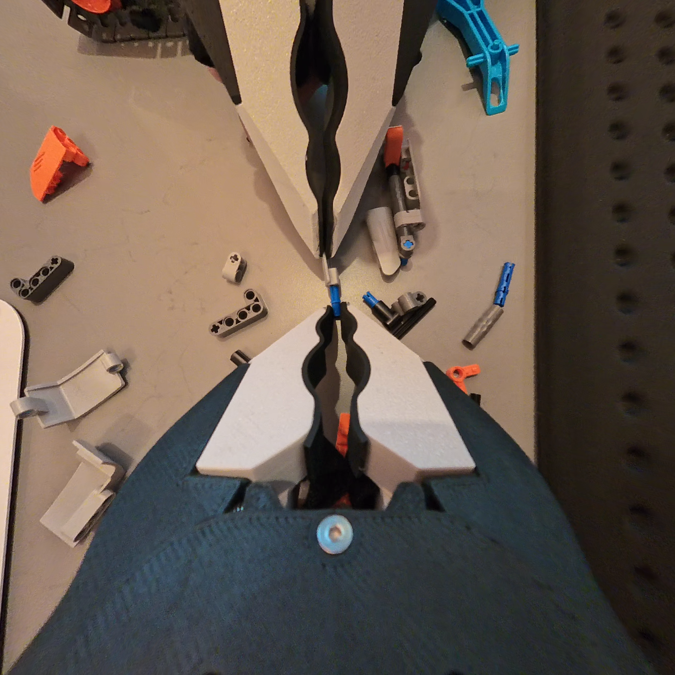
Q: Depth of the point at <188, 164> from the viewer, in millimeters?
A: Around 174 mm.
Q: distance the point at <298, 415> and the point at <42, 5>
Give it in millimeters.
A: Around 347 mm.
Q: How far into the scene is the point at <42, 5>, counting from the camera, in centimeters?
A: Around 20.1 cm.
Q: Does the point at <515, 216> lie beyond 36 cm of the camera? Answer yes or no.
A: No.
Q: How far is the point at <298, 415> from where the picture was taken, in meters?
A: Around 0.076 m.
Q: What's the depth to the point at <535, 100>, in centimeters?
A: Around 16.4 cm.
